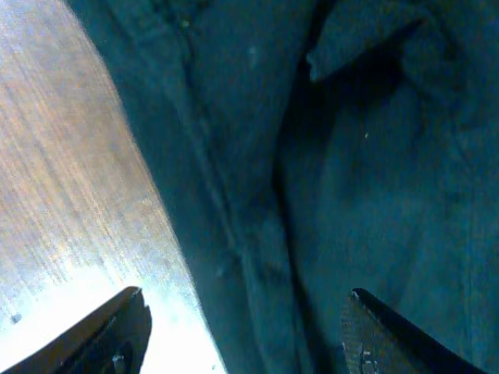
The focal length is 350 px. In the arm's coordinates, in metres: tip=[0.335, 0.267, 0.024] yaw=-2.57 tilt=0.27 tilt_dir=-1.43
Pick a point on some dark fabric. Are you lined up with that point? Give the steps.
Dark fabric: pixel (361, 114)
Going straight down, the gripper lands at: (234, 266)
Error right in the image: about 0.041 m
Error up in the image: about 0.051 m
Image right, in the arm's axes = (cos(yaw), sin(yaw)) = (cos(-2.57), sin(-2.57)) = (-0.841, -0.541)
Image up, in the arm's axes = (-sin(yaw), cos(yaw)) = (0.541, -0.841)
Move = error right * image right + error up * image up = 0.041 * (-0.841, -0.541) + 0.051 * (0.541, -0.841) = (-0.007, -0.065) m
New position = tip + move = (0.335, 0.267) + (-0.007, -0.065) = (0.328, 0.202) m
Distance to move = sqrt((-0.007)^2 + (-0.065)^2) = 0.065 m
Lined up (within 0.02 m)? 0.065 >= 0.02, so no
